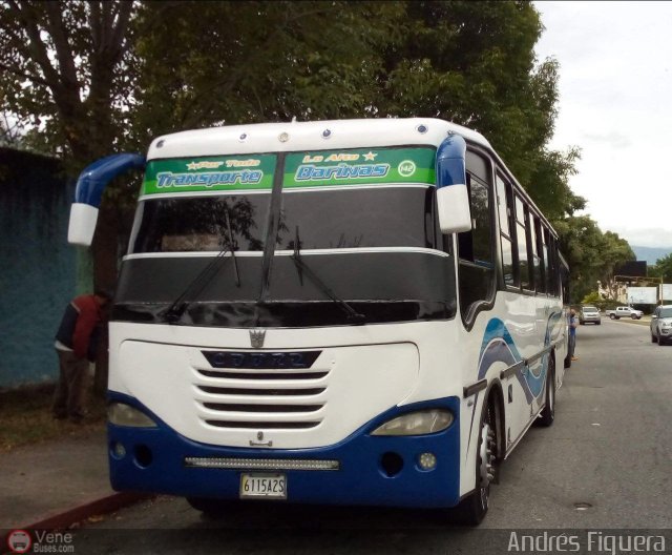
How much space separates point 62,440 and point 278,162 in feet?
16.3

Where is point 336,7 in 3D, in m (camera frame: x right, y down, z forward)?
(0.00, -2.56, 7.66)

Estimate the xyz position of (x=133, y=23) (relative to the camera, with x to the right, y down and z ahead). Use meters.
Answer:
(-2.26, -2.83, 8.98)

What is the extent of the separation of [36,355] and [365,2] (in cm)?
757

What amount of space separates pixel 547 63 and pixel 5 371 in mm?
15684

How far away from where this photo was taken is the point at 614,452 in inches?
345

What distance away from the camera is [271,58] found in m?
8.73

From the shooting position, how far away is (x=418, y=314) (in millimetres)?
4703

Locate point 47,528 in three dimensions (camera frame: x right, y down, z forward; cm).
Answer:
(-201, 175, 561)

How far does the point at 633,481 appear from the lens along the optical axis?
7.23 metres

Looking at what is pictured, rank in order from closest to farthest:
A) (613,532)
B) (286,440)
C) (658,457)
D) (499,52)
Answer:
(286,440), (613,532), (658,457), (499,52)

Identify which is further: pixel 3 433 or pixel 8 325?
pixel 8 325

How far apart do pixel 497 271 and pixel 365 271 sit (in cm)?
181

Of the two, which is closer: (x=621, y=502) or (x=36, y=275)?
(x=621, y=502)

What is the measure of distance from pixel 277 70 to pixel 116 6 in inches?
75.1

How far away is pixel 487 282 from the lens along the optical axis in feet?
19.4

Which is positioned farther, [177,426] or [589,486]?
[589,486]

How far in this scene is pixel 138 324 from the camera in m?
5.10

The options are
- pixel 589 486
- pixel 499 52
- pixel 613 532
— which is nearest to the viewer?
pixel 613 532

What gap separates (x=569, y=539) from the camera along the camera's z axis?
538 cm

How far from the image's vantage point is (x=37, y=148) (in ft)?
30.3

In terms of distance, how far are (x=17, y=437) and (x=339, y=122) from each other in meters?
5.53

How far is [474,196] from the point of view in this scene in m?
5.70
